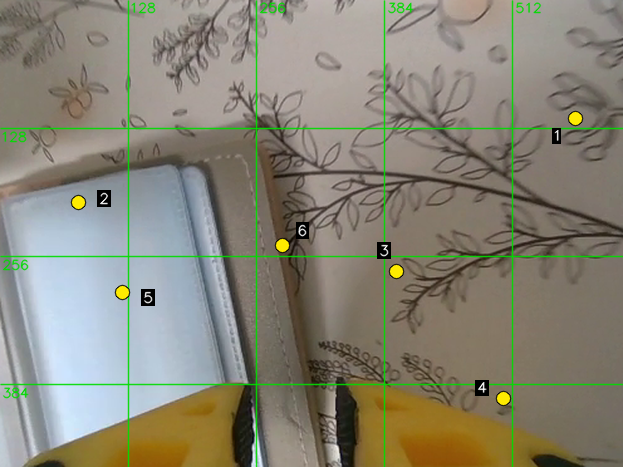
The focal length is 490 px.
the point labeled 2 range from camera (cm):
11.9
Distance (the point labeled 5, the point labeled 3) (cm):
6.6
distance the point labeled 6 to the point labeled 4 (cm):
5.4
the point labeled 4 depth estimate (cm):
9.8
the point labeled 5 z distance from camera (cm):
11.9
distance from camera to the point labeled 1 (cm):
8.6
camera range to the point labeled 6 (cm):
10.8
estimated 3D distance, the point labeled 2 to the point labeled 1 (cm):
11.0
